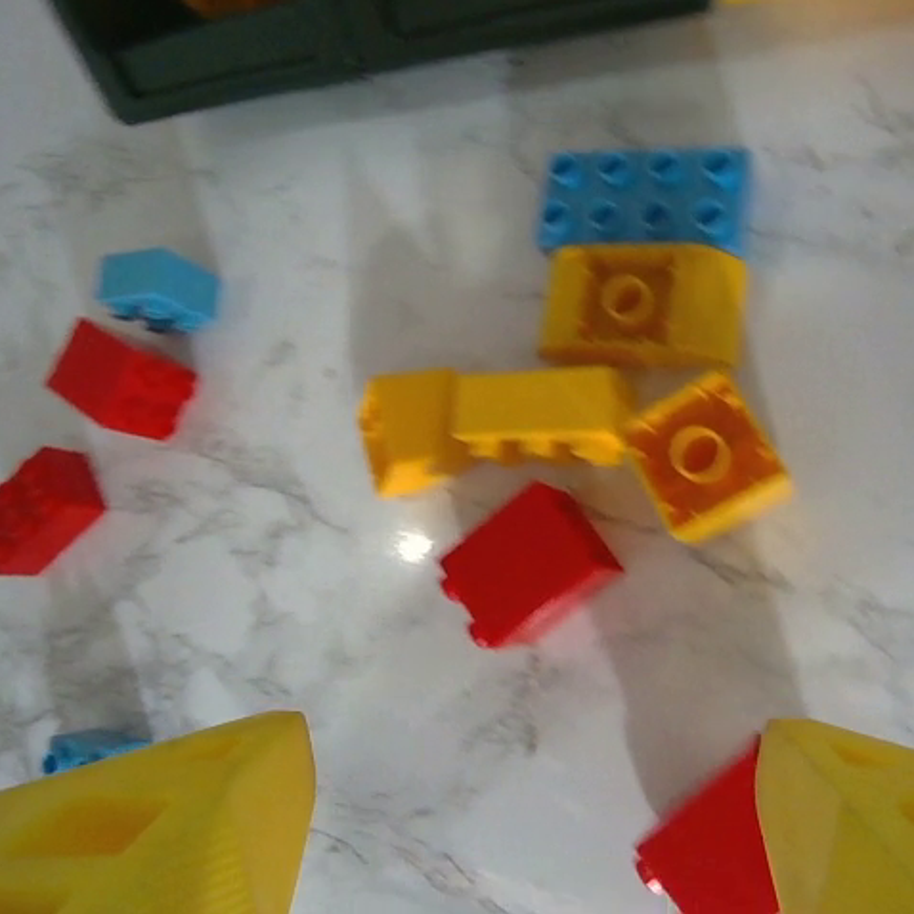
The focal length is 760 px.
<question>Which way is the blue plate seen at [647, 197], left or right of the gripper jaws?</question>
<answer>right</answer>
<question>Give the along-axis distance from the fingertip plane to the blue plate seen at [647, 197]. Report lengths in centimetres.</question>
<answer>16.8</answer>
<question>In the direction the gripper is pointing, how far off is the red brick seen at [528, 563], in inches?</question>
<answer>4.3</answer>
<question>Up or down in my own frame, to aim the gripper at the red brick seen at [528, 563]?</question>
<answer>down</answer>
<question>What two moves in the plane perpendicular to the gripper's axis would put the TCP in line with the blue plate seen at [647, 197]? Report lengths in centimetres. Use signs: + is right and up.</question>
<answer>(3.2, 5.1)</answer>
